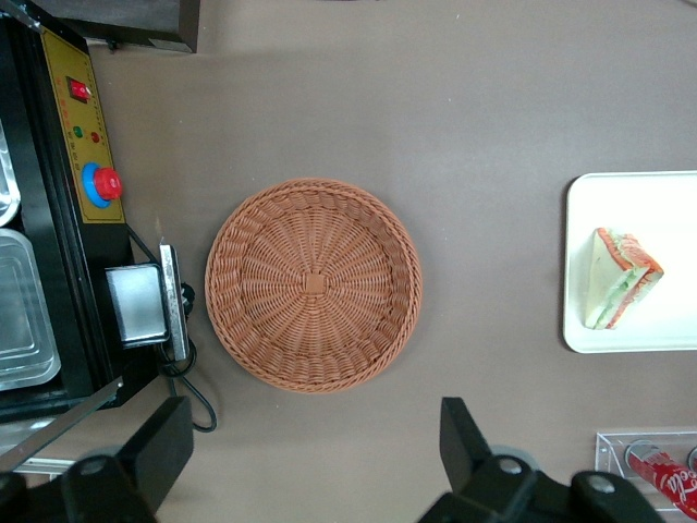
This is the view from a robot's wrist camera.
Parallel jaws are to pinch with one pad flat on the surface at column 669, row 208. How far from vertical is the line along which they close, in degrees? 0 deg
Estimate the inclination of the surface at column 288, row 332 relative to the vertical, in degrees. 89 deg
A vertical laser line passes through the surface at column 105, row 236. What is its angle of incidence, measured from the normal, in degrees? 88 deg
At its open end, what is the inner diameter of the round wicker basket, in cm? 27.3 cm
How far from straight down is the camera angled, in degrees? 6 deg
